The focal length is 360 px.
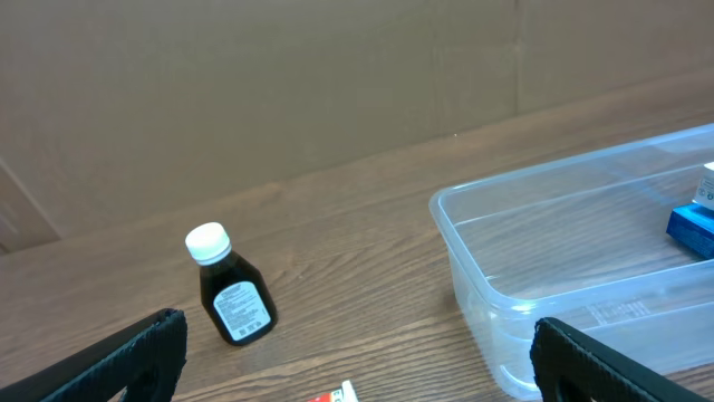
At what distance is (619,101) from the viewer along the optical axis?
0.59 m

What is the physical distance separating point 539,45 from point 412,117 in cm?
23.6

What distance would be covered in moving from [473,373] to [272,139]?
0.45 meters

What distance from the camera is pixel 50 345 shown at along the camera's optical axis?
14.84 inches

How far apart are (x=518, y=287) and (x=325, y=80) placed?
400 mm

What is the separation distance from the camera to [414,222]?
424mm

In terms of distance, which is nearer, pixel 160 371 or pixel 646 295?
pixel 160 371

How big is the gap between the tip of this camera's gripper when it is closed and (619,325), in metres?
0.20

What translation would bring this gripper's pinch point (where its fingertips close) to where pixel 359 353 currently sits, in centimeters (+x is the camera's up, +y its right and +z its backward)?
(-8.6, 0.2, -19.3)

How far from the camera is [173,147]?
0.56 m

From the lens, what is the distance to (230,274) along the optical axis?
11.33 inches

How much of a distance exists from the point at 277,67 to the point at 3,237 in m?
0.52

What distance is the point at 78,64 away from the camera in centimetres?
48.2

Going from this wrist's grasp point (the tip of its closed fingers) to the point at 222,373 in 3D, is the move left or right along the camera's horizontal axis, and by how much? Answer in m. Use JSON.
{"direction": "left", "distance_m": 0.112}

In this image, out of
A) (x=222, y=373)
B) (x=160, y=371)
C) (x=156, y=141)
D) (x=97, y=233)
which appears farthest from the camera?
(x=97, y=233)

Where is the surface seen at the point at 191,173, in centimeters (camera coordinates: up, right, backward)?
(4.6, -27.0, -58.1)

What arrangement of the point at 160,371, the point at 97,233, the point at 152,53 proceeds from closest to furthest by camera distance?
the point at 160,371 < the point at 152,53 < the point at 97,233

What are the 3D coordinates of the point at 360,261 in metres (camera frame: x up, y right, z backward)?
(-0.063, 0.002, -0.385)

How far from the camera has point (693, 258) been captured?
297mm

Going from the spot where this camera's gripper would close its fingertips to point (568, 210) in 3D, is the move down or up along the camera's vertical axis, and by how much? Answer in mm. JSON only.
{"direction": "up", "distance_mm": 25}

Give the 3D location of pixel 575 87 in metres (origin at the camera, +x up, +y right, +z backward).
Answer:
(0.202, 0.381, -0.633)

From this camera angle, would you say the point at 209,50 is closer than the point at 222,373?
No

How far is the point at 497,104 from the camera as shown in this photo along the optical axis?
0.62m

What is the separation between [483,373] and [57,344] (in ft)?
1.38

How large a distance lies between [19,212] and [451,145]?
69.2cm

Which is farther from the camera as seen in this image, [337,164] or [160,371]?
[337,164]

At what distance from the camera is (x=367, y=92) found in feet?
1.87
